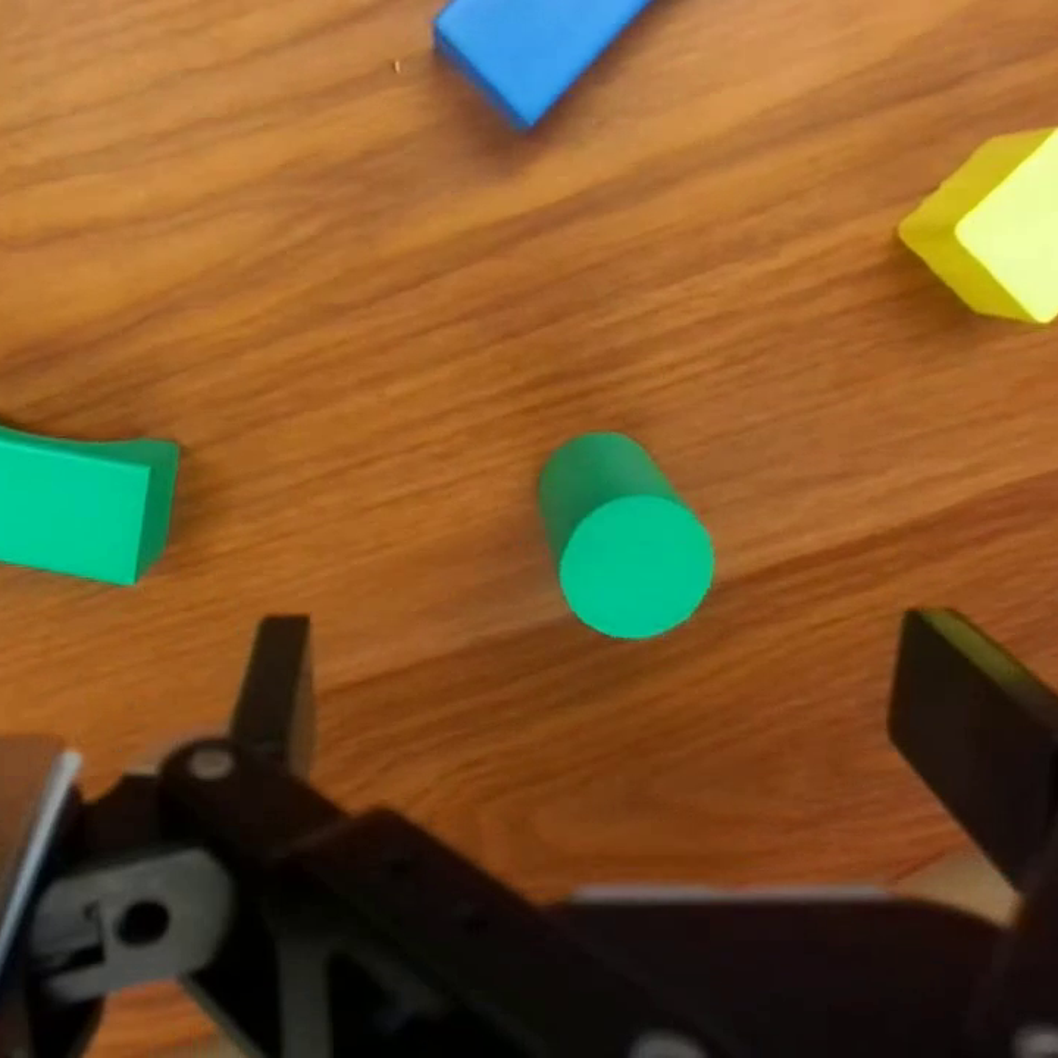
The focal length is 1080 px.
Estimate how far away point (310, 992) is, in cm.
9.7
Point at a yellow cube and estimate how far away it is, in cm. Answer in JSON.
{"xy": [1032, 218], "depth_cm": 22.1}
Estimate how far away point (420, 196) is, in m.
0.253
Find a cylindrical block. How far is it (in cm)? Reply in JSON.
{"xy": [634, 548], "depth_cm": 21.2}
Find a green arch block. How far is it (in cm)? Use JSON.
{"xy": [12, 497], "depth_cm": 24.3}
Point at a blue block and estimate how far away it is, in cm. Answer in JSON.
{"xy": [522, 46], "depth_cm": 21.6}
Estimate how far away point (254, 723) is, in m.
0.124
